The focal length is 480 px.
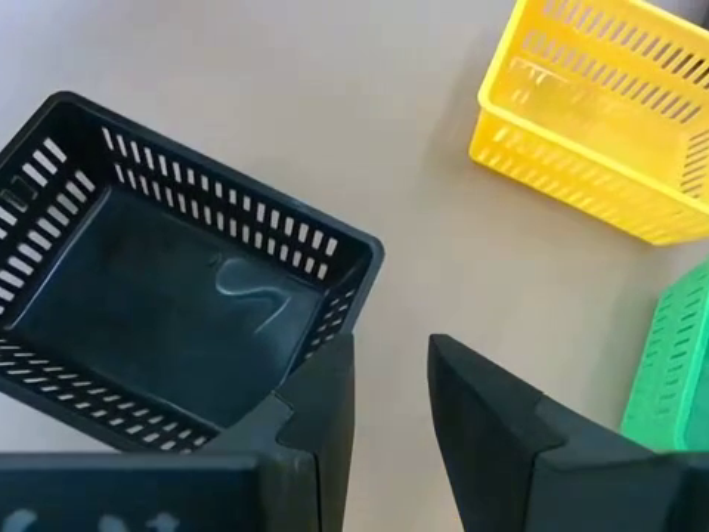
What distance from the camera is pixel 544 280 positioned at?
26.2 centimetres

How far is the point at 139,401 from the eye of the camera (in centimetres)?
20.8

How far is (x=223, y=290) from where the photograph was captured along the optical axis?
0.233 metres

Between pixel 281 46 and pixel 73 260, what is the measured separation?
6.57 inches

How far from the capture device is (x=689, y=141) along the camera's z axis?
0.302 metres

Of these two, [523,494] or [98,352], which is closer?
[523,494]

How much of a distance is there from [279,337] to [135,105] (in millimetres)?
149

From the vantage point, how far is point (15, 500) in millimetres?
35

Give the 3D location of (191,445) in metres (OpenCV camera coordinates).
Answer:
(-0.065, 0.071, 0.188)

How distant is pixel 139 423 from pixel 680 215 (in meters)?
0.264

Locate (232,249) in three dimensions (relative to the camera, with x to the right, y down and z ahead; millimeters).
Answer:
(-61, -8, 240)

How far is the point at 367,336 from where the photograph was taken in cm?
23.8

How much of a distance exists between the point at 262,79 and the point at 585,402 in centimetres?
24.9

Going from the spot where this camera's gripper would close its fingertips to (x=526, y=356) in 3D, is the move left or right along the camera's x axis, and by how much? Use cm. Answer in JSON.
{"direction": "right", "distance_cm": 8.0}

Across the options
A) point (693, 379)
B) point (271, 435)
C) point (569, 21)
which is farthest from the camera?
point (569, 21)

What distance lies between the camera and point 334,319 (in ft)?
0.657

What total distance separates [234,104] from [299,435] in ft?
0.792

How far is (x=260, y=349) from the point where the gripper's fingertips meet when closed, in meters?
0.131

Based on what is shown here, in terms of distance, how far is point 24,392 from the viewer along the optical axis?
15.7 centimetres

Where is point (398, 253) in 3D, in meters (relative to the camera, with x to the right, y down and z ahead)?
(0.023, -0.007, 0.254)

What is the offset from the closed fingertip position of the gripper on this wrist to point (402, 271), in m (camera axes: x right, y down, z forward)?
(0.016, -0.017, 0.142)

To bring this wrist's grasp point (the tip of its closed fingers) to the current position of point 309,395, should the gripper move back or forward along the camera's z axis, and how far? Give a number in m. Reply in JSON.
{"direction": "back", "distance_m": 0.035}

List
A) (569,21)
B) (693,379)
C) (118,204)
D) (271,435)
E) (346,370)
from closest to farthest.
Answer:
(271,435)
(346,370)
(693,379)
(118,204)
(569,21)

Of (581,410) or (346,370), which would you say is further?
(581,410)

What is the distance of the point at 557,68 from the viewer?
301 mm

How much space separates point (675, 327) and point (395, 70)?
207mm

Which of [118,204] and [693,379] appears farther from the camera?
[118,204]
